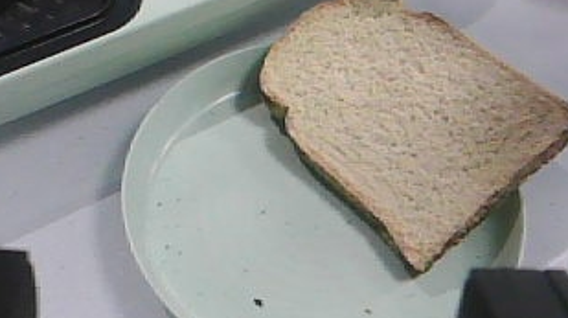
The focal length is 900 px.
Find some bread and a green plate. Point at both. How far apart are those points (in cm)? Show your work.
Bread: pixel (421, 127), depth ≈ 43.9 cm
Green plate: pixel (252, 254), depth ≈ 41.4 cm
Gap in the image plane ≈ 10.1 cm
Depth gap = 43.9 − 41.4 = 2.5 cm
Distance = √(gap in the image plane² + depth gap²) = √(10.1² + 2.5²) = 10.4 cm
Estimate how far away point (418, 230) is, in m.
0.413
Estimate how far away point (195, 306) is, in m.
0.395
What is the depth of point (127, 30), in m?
0.421
